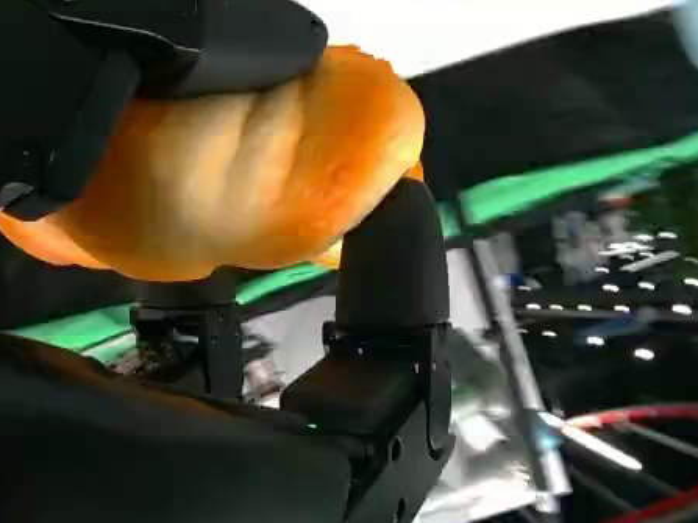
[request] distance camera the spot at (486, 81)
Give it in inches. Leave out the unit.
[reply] 32.1
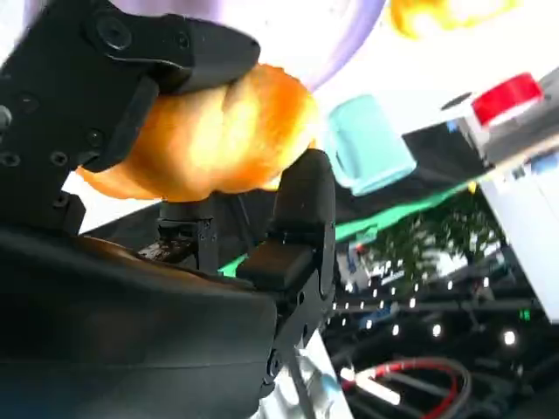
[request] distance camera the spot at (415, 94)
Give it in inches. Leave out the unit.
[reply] 17.4
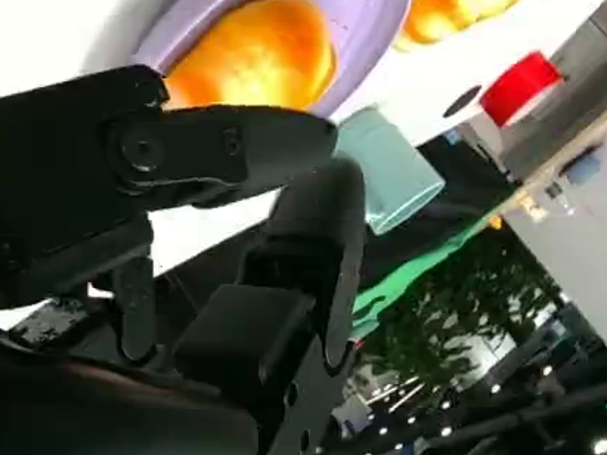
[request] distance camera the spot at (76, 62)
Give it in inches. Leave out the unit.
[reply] 9.7
